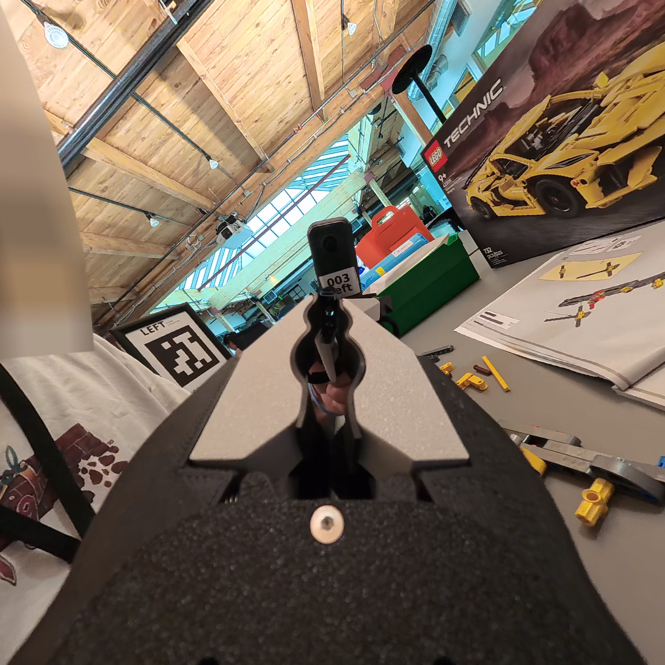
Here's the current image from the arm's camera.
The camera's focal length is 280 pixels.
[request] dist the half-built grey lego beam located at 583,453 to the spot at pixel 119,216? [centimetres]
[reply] Roughly 499.5 centimetres.
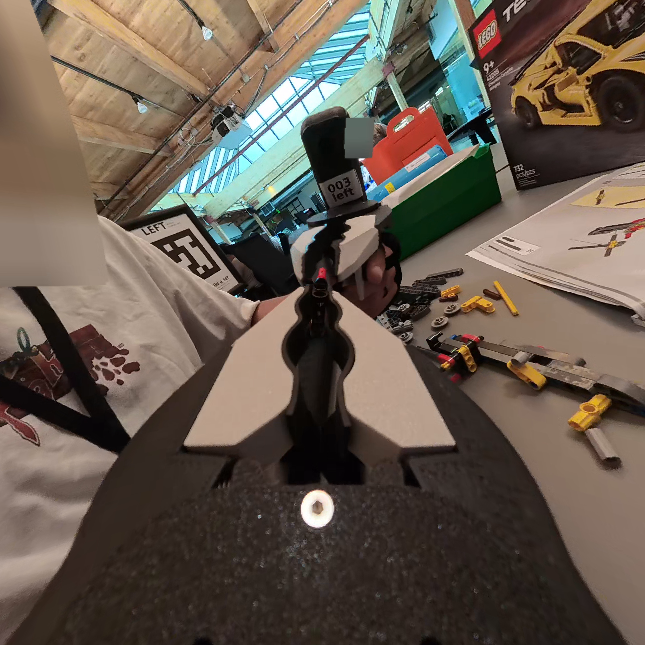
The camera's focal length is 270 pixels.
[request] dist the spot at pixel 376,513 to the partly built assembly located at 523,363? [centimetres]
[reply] Roughly 17.7 centimetres.
